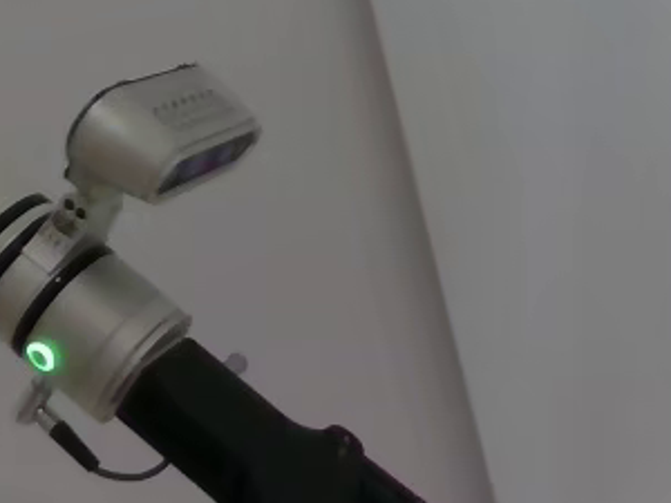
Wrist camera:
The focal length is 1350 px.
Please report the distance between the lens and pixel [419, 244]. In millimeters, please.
Around 975 millimeters.

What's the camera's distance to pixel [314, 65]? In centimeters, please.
Pixel [314, 65] sits about 93.4 centimeters away.

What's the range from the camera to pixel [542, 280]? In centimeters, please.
It's 85.4 centimeters away.

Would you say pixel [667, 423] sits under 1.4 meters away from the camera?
yes

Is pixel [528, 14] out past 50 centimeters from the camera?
yes

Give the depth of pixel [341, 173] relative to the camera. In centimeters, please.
The depth is 94.4 centimeters.

